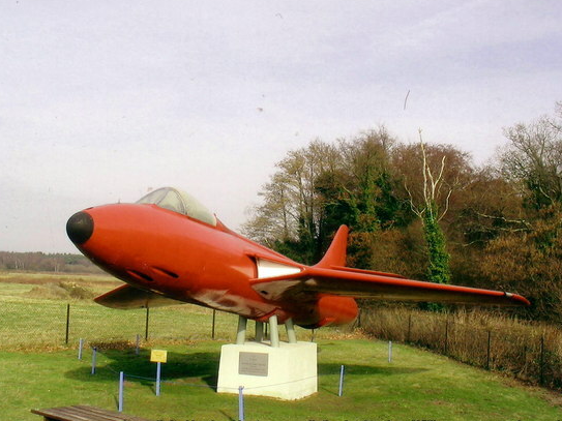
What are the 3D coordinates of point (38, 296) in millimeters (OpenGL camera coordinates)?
(-19976, -7090, -45817)

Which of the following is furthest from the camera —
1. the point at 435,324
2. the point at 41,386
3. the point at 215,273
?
the point at 435,324

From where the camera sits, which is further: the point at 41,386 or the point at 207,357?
the point at 207,357

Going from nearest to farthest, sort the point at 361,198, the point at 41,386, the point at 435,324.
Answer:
1. the point at 41,386
2. the point at 435,324
3. the point at 361,198

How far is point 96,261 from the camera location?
8.44m

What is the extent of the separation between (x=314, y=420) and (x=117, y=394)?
423 cm

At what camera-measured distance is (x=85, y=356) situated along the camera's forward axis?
1697 cm

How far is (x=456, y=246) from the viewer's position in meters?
31.6

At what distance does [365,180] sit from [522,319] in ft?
45.1

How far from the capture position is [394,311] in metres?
26.4

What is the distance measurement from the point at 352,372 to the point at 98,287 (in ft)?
141

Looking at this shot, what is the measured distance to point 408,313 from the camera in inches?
969

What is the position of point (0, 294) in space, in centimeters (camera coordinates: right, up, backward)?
(-2386, -714, -4731)

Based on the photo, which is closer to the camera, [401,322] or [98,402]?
[98,402]

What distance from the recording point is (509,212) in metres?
29.1

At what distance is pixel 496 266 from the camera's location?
25645 mm

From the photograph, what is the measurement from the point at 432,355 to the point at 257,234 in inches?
914

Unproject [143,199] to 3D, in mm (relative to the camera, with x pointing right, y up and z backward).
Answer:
(-2410, 199, -9708)

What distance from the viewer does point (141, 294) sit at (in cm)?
1433

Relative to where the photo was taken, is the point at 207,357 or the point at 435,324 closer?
the point at 207,357

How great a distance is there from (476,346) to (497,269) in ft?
26.6

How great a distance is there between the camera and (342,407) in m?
11.2

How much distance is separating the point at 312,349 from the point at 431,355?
9321 mm
